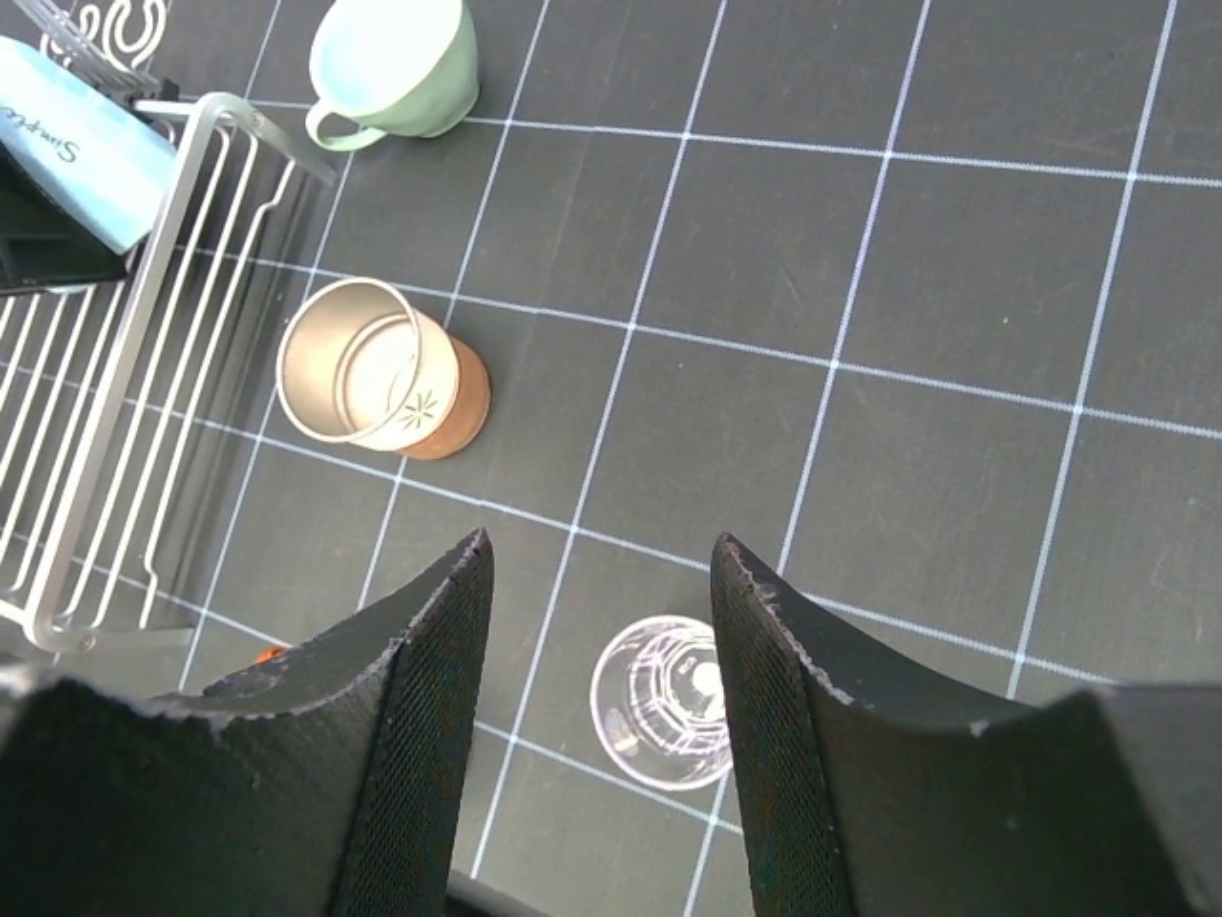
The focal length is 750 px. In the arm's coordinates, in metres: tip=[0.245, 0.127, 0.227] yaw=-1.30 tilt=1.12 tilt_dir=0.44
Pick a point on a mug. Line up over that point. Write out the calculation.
Mug: pixel (392, 62)
Going straight down, the gripper lands at: (756, 591)
Error right in the picture ≈ -0.194 m
Error up in the picture ≈ 0.303 m
Picture right, in the arm's axes = (cos(yaw), sin(yaw)) = (cos(-1.30), sin(-1.30)) = (0.267, -0.964)
Picture up, in the arm's axes = (-sin(yaw), cos(yaw)) = (0.964, 0.267)
Move = error right × picture right + error up × picture up = -0.194 × (0.267, -0.964) + 0.303 × (0.964, 0.267) = (0.240, 0.268) m
Goal = tip + move = (0.245, 0.127) + (0.240, 0.268) = (0.485, 0.395) m
Length of the move = √(0.240² + 0.268²) = 0.360 m
Lined up already (within 0.02 m)? 0.360 ≥ 0.02, so no
